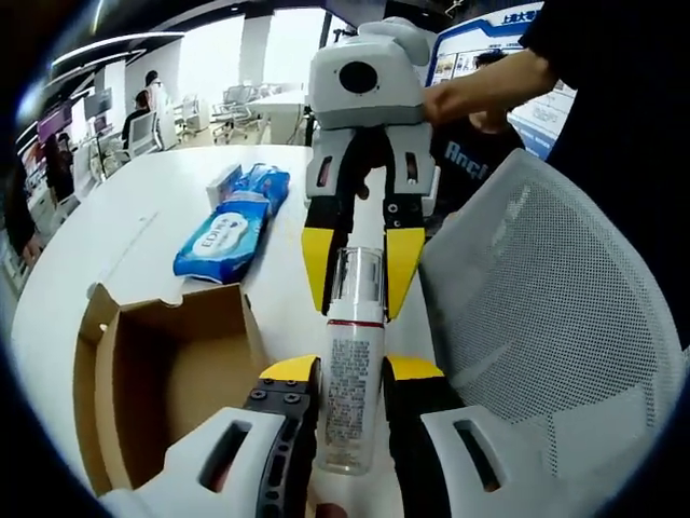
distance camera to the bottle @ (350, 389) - 8.9 cm
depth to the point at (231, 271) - 26.7 cm
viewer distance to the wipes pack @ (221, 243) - 29.3 cm
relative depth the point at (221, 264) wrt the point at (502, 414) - 9.7 cm
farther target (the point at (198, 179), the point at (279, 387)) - the point at (198, 179)
